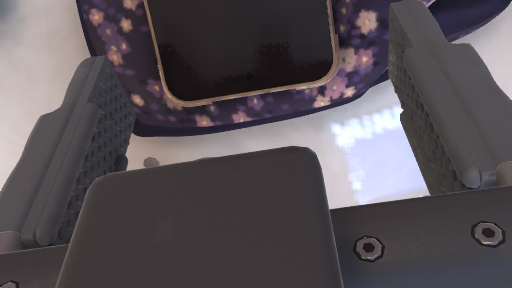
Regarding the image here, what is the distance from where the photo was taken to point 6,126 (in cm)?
26.4

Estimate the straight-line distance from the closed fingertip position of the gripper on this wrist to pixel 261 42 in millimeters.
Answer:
39

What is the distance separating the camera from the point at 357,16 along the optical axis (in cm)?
19.4

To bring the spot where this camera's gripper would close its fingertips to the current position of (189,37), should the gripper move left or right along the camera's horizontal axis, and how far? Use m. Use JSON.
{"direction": "left", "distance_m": 0.027}

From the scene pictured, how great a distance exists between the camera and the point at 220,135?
0.257 meters

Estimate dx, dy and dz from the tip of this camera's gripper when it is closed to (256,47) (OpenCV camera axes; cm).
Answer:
(0.2, -1.4, 3.6)

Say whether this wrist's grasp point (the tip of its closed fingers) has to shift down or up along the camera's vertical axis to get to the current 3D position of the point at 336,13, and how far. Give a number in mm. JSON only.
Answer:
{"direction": "up", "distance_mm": 29}

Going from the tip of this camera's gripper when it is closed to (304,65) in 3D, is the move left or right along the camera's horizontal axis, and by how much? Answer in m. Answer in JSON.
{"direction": "right", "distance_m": 0.023}

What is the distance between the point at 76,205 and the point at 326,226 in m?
0.089

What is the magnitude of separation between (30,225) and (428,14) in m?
0.121

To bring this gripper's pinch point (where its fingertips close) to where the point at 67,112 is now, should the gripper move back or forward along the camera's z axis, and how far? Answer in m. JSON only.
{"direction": "back", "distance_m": 0.028}

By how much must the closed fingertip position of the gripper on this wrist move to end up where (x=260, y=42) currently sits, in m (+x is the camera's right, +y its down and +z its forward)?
(0.004, -0.016, 0.035)

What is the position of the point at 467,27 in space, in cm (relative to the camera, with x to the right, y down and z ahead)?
(10.0, -5.5, 21.0)

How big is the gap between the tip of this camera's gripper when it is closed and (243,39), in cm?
4.0

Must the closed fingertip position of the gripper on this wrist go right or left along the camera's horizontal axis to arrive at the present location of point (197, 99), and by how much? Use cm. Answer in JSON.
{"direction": "left", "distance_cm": 2.5}

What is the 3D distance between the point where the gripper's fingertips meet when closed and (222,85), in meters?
0.044

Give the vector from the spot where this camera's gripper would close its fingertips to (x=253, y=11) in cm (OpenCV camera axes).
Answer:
(0.1, -2.8, 3.2)

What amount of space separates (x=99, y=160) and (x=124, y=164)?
1.2 centimetres

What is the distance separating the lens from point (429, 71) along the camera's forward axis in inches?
4.43

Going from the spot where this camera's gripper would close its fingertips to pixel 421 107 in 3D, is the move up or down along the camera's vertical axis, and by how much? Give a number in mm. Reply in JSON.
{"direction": "down", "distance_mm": 18}
